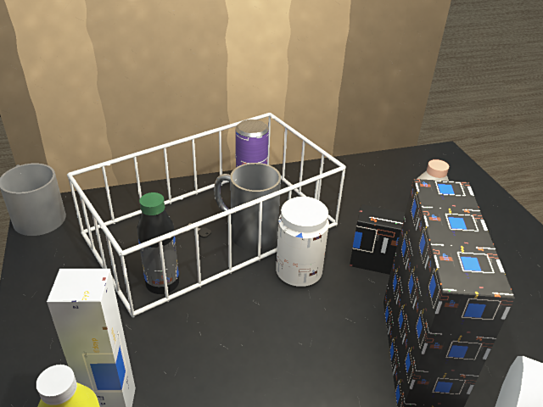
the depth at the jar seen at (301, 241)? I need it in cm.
68.5 centimetres
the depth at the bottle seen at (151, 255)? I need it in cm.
67.8 centimetres
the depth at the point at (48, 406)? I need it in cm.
43.7 centimetres
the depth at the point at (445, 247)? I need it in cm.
50.8 centimetres
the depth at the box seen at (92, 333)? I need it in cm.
48.1 centimetres
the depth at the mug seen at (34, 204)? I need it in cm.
77.5 centimetres
